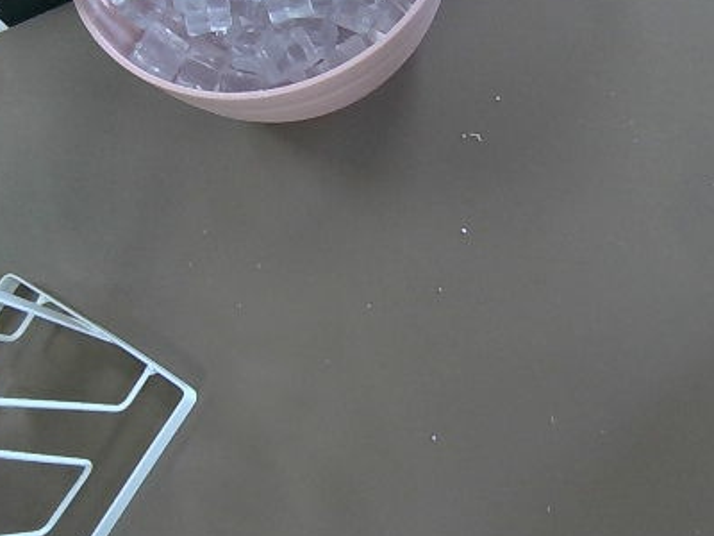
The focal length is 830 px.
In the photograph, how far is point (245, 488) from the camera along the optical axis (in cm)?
43.3

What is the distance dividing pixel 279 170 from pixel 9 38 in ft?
0.67

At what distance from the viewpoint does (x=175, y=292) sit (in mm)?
470

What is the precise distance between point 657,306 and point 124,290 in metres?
0.29

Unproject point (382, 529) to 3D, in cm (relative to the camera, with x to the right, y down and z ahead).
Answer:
(1.3, 13.0, 41.3)

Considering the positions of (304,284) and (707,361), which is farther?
(304,284)

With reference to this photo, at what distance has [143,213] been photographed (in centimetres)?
48.7

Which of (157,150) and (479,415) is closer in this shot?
(479,415)

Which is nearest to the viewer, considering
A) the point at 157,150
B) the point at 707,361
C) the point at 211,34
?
the point at 707,361

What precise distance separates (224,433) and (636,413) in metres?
0.21

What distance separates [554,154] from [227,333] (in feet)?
0.66

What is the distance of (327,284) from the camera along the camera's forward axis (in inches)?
17.83

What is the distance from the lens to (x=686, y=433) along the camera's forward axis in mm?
395

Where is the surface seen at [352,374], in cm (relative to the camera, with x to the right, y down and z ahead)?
(-0.2, 5.6, 43.7)

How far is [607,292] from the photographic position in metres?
0.42

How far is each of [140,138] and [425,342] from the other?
210mm

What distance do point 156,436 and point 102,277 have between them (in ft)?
0.32

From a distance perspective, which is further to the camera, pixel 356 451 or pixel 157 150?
pixel 157 150

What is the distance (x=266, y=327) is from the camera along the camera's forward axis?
0.45 metres

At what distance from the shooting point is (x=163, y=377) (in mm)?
457

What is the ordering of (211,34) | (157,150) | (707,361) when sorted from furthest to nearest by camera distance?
(157,150), (211,34), (707,361)

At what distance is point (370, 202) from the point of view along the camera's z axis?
18.13 inches

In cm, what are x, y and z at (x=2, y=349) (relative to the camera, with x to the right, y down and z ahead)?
(-19.6, 4.5, 48.1)
